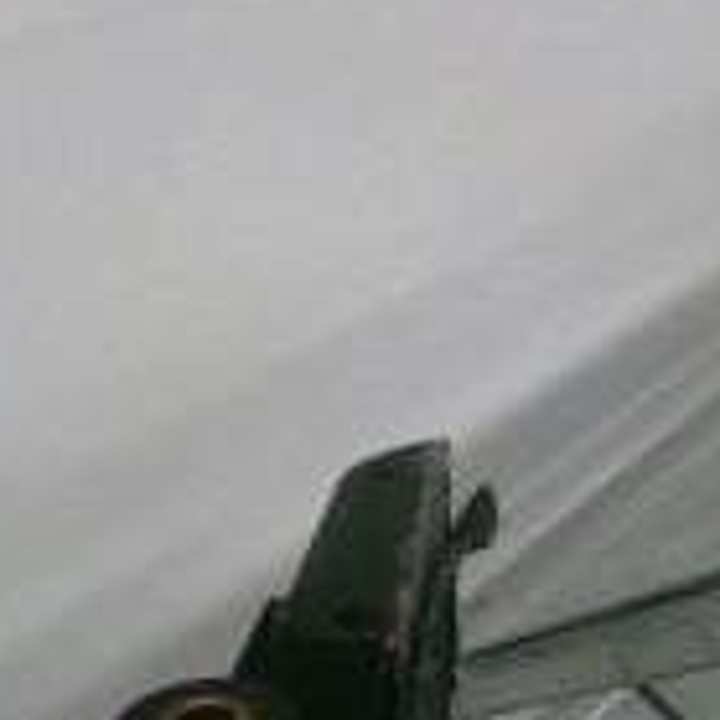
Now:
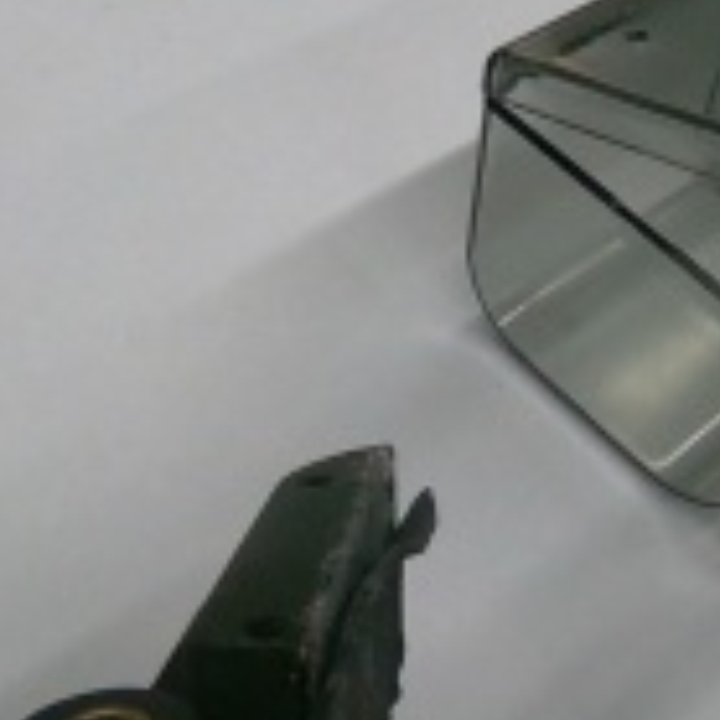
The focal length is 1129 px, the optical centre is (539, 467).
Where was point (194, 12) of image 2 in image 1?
[30, 461]
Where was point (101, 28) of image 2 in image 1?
out of view
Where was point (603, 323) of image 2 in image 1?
out of view
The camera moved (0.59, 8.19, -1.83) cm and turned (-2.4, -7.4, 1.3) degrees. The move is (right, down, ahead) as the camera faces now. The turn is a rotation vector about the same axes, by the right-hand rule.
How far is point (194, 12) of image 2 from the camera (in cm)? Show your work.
Match in image 1: (30, 461)
Lens distortion: small
With the camera's turn undone = (30, 461) rotated by (2.4, 7.4, -1.3) degrees = (196, 424)
Parallax in y = 424 - 12 = 412 px
Pixels from centre = 424 - 467 = -43 px
Depth = (focal length · move down - pixels from centre · move ahead) / parallax = (1129 · 8.19 - (-43) · (-1.83)) / 412 = (9246.51 - 78.69) / 412 = 9167.82 / 412 = 22.3 cm
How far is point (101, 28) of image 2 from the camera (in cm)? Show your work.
Match in image 1: out of view, so can't triangulate
Estimated depth ≈ 21.4 cm
